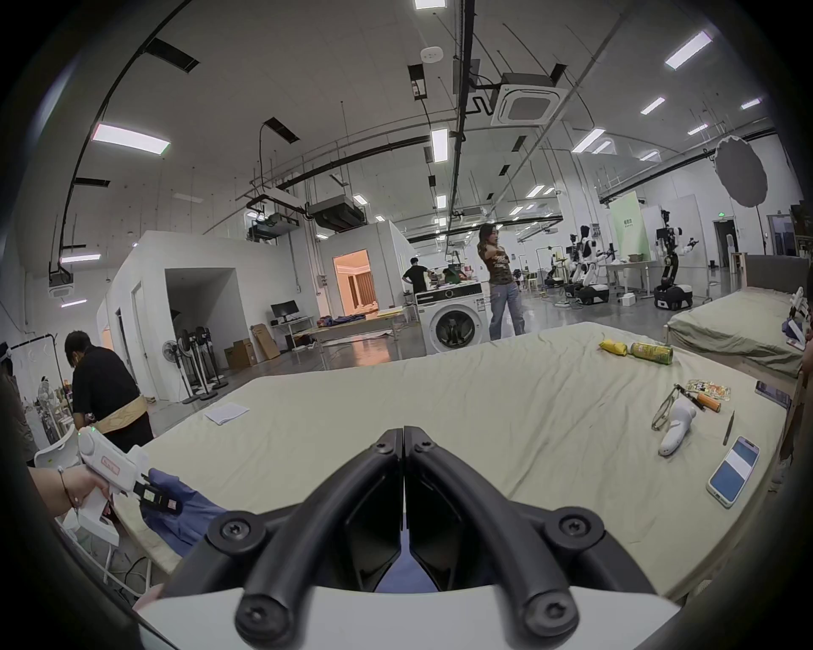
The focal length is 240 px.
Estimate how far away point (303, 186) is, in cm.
596.2
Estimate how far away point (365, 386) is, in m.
0.920
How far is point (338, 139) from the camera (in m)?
4.891
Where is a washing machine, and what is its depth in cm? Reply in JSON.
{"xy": [453, 312], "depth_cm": 212.7}
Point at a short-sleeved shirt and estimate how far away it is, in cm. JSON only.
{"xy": [416, 271], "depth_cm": 616.5}
